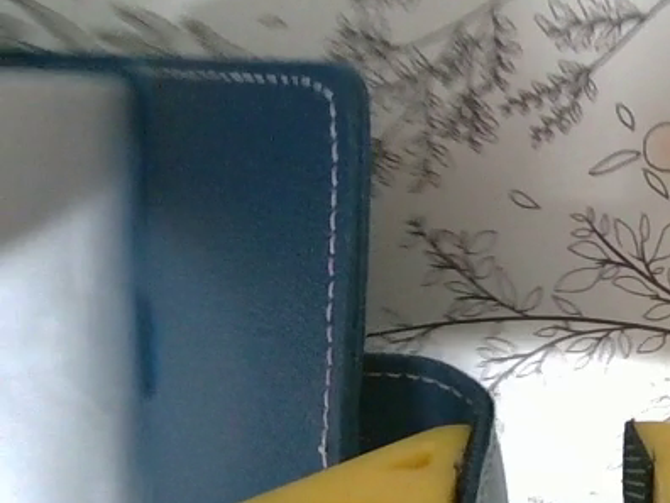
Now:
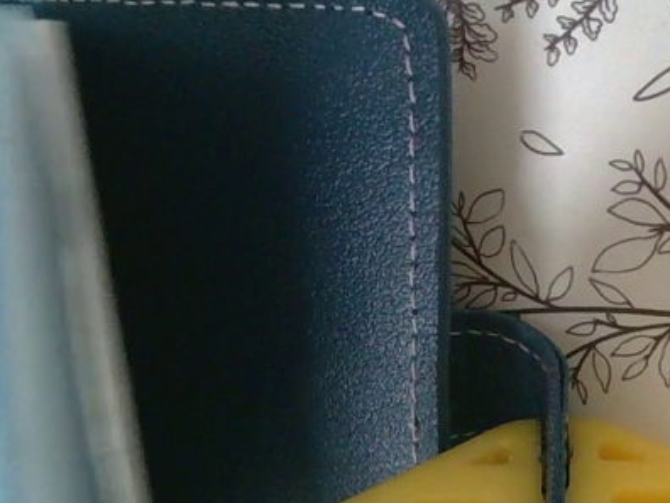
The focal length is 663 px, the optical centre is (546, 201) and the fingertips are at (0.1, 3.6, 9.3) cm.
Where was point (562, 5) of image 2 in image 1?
[544, 108]
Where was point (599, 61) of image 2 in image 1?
[567, 147]
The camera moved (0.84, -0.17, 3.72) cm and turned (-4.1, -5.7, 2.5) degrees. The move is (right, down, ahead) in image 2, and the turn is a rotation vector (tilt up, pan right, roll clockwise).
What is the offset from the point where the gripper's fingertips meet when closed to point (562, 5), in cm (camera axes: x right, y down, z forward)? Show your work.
Match in image 1: (544, 108)
Lens distortion: small
Without the rotation = (544, 108) rotated by (4.1, 5.7, -2.5) degrees = (605, 57)
Shift in y = 57 − 5 = 52 px
Pixels from centre = 57 − 201 = -144 px
Depth = (focal length × move down − pixels from centre × move ahead) ÷ shift = (663 × (-0.17) − (-144) × 3.72) ÷ 52 = (-112.71 − (-535.68)) ÷ 52 = 422.97 ÷ 52 = 8.1 cm
Right of the camera = (x − centre x) × depth ÷ focal length = (562 − 546) × 8.1 ÷ 663 = 0.2 cm
Down from the camera = (y − centre y) × depth ÷ focal length = (5 − 201) × 8.1 ÷ 663 = -2.4 cm
Offset = (right, down, depth) − fingertips = (0.2, -2.4, 8.1) − (0.1, 3.6, 9.3) = (0.1, -6.0, -1.2) cm
Would the fingertips close on that exact spot? no
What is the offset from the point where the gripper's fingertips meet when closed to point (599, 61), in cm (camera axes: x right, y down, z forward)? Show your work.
Match in image 1: (567, 147)
Lens distortion: small
Without the rotation = (567, 147) rotated by (4.1, 5.7, -2.5) degrees = (630, 96)
Shift in y = 96 − 61 = 35 px
Pixels from centre = 96 − 201 = -105 px
Depth = (focal length × move down − pixels from centre × move ahead) ÷ shift = (663 × (-0.17) − (-105) × 3.72) ÷ 35 = (-112.71 − (-390.6)) ÷ 35 = 277.89 ÷ 35 = 7.9 cm
Right of the camera = (x − centre x) × depth ÷ focal length = (599 − 546) × 7.9 ÷ 663 = 0.6 cm
Down from the camera = (y − centre y) × depth ÷ focal length = (61 − 201) × 7.9 ÷ 663 = -1.7 cm
Offset = (right, down, depth) − fingertips = (0.6, -1.7, 7.9) − (0.1, 3.6, 9.3) = (0.5, -5.3, -1.4) cm
Would the fingertips close on that exact spot? no
